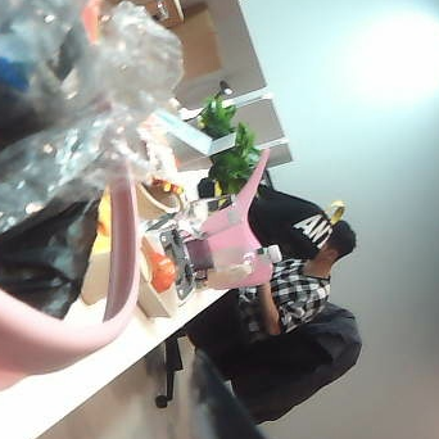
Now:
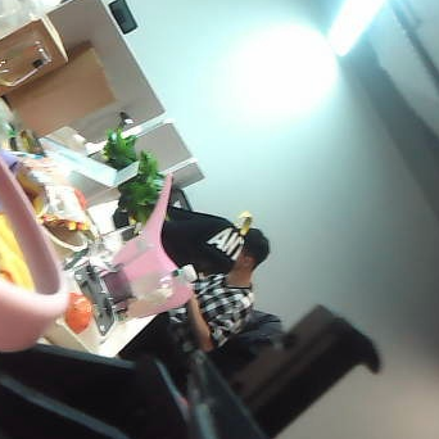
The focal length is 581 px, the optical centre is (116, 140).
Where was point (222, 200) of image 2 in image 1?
[309, 186]
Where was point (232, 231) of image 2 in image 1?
[322, 219]
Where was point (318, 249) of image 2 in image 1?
[405, 252]
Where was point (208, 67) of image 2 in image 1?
[313, 46]
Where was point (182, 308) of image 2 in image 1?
[254, 288]
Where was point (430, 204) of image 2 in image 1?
out of view
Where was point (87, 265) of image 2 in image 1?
[174, 228]
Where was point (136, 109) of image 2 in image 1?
[238, 80]
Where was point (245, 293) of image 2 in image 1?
[322, 284]
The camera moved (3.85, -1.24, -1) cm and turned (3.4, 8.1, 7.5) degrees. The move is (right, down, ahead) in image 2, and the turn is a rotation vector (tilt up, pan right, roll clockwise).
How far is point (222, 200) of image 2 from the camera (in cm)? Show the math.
Same point in image 1: (309, 186)
Lens distortion: small
Without the rotation = (309, 186) rotated by (-3.4, -8.1, -7.5) degrees = (229, 199)
Disparity in x = 229 − 222 = 7 px, too small to triangulate
Depth ≈ 480.6 cm
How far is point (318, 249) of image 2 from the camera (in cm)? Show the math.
Same point in image 1: (405, 252)
Lens distortion: small
Without the rotation = (405, 252) rotated by (-3.4, -8.1, -7.5) degrees = (325, 249)
Disparity in x = 325 − 318 = 7 px, too small to triangulate
Depth ≈ 473.7 cm
